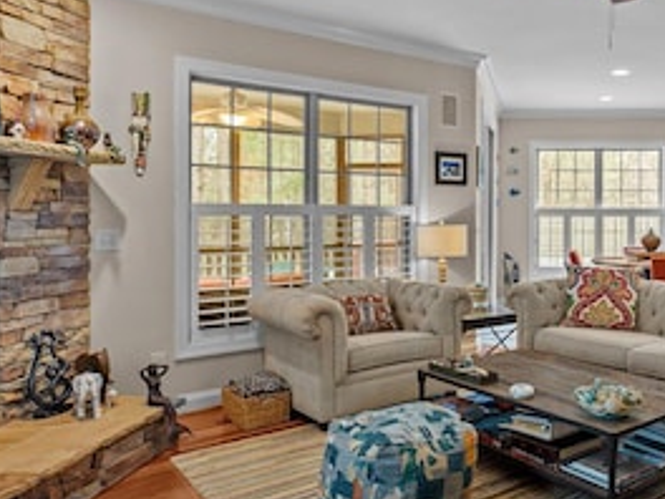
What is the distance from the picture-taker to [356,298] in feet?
14.8

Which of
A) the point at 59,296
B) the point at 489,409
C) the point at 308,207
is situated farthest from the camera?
the point at 308,207

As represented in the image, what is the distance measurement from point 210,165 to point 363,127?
3.78ft

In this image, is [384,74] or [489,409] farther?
[384,74]

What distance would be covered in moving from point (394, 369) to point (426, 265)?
4.67 ft

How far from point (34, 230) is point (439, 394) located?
241 cm

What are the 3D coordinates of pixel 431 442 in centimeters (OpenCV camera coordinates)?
(39, 73, 253)

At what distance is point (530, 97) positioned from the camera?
23.7ft

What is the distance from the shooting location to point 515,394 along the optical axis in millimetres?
2911

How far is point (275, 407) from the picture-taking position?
4.22 meters

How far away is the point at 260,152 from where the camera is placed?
4.82 m

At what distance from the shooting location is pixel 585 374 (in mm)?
3171

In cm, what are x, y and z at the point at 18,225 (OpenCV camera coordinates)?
(-147, -13, 386)

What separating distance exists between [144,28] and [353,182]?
167cm

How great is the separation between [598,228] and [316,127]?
4827 mm

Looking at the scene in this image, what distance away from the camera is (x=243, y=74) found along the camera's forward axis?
4626 mm

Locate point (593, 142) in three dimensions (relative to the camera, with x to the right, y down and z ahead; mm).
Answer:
(3367, -1386, 8012)

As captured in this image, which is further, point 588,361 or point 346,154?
point 346,154

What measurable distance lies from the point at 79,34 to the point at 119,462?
7.57ft

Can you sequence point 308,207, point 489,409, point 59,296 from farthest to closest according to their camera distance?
point 308,207 → point 59,296 → point 489,409

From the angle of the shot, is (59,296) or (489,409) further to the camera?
(59,296)

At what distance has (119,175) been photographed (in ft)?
14.3

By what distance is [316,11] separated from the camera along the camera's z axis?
177 inches
